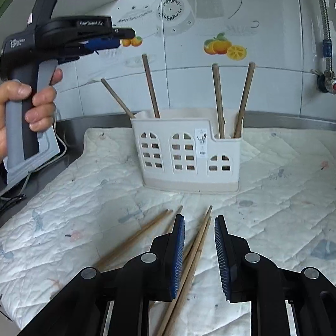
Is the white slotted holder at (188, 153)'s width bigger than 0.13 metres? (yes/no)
yes

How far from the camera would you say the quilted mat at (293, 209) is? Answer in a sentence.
The depth of the quilted mat at (293, 209) is 0.306 metres.

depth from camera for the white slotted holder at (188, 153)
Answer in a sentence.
The white slotted holder at (188, 153) is at a depth of 0.331 metres.

